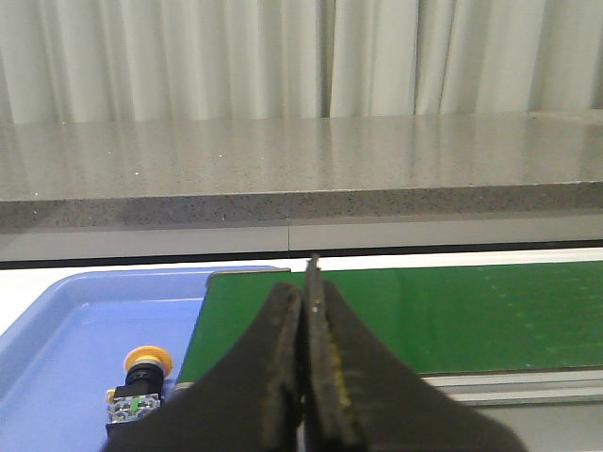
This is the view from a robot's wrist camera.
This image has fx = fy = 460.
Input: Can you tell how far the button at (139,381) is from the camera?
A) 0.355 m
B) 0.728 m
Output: A) 0.355 m
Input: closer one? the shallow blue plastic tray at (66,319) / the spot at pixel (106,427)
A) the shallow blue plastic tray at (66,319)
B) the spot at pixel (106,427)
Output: B) the spot at pixel (106,427)
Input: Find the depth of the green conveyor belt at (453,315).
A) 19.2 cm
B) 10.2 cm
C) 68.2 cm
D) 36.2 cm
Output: D) 36.2 cm
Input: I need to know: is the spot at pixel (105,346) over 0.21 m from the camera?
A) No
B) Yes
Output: B) Yes
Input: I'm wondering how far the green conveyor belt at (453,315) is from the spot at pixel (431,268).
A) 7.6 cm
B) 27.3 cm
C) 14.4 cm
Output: A) 7.6 cm
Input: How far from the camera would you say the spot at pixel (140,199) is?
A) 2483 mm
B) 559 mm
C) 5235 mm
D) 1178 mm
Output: B) 559 mm
